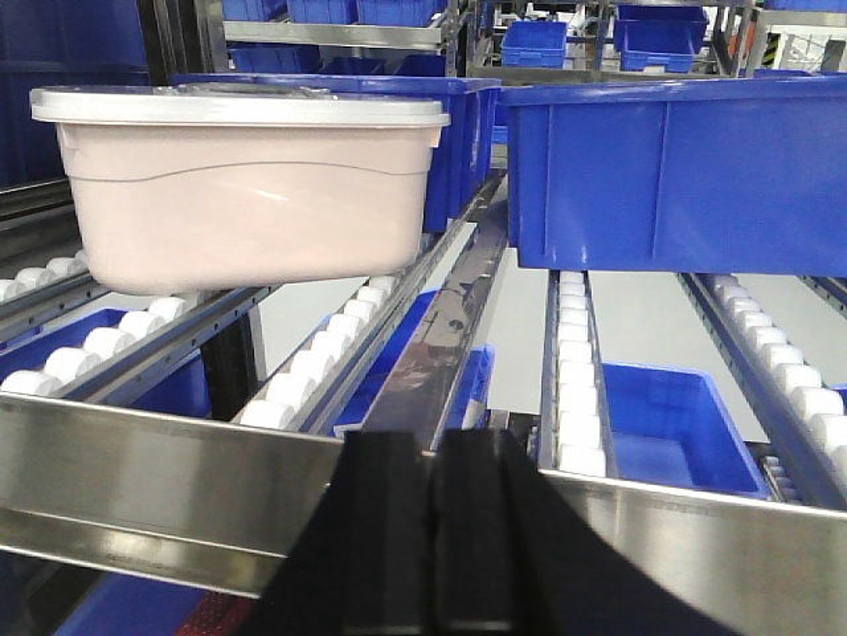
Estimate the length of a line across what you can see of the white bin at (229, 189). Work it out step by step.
True span ≈ 27.0 cm
Opposite edges: (71, 192), (425, 187)
Apparent span = √((425 - 71)² + (192 - 187)²) = 354 px
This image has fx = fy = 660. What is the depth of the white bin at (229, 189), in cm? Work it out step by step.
Distance = focal length × true span / apparent span = 660 × 27.0 / 354 = 50.3 cm
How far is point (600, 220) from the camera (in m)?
0.625
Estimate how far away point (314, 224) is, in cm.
52.6
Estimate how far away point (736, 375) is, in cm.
50.2
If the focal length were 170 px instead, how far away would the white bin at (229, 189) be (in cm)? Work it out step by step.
Distance = focal length × true span / apparent span = 170 × 27.0 / 354 = 13.0 cm
